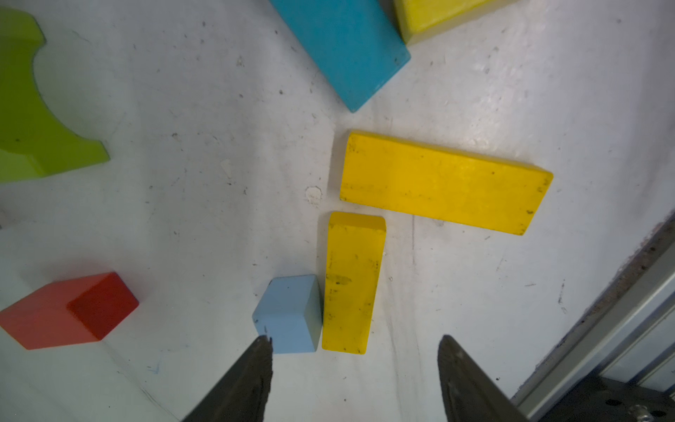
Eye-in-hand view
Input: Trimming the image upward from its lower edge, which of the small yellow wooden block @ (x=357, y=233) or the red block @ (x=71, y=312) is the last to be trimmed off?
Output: the small yellow wooden block
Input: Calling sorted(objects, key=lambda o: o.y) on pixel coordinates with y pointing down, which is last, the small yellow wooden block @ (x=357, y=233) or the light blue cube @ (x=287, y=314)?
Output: the light blue cube
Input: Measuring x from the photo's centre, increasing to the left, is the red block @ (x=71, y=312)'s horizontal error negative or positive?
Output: positive
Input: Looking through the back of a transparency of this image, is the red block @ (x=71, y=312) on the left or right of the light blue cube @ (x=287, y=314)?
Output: right
